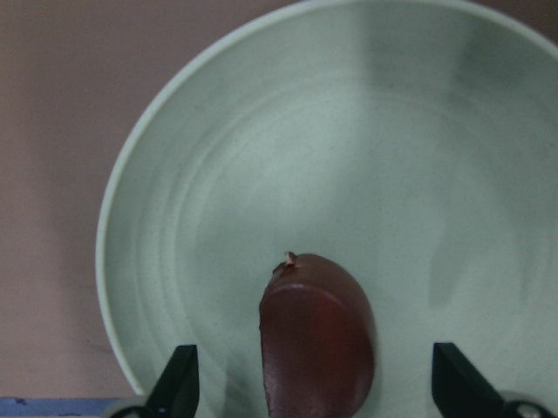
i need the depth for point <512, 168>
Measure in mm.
155

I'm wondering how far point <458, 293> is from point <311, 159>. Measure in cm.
8.4

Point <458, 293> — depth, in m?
0.170

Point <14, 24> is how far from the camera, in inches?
6.0

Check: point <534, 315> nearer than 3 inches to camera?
No

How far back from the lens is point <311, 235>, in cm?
16.7

